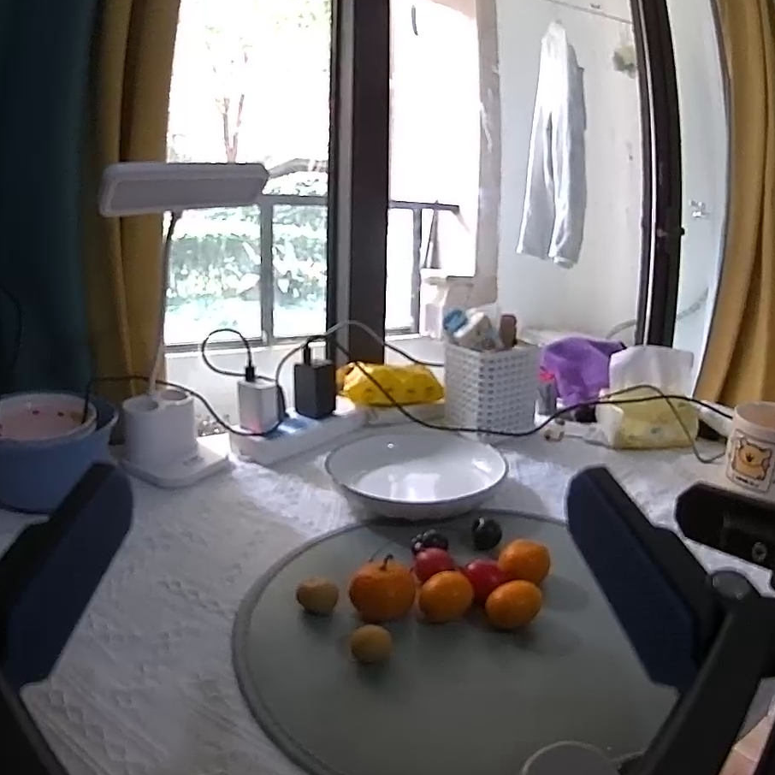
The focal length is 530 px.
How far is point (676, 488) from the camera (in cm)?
44.8
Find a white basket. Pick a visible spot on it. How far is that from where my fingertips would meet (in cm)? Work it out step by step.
Where the fingertips would meet: pixel (343, 460), depth: about 13.1 cm
White basket: pixel (488, 386), depth: about 59.6 cm
Ahead = object depth - fingertip depth = 59.6 - 13.1 = 46.5 cm
Right of the fingertips: about 16.8 cm
Down from the fingertips: about 3.9 cm
Distance = sqrt(ahead^2 + right^2 + down^2) = sqrt(46.5^2 + 16.8^2 + 3.9^2) = 49.6 cm
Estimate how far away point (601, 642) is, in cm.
26.1
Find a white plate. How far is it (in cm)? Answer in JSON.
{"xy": [402, 475], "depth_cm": 52.3}
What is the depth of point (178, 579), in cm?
34.3
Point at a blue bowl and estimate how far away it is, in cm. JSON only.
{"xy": [22, 475], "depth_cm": 36.9}
